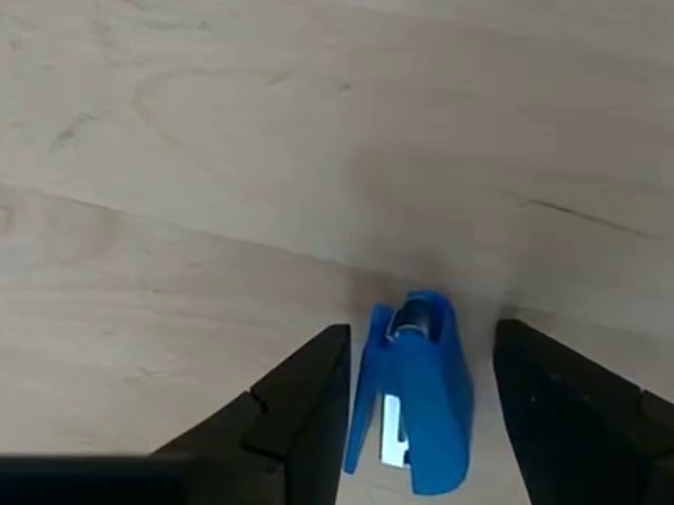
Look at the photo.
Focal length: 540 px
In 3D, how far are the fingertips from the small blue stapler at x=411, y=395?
about 0.015 metres
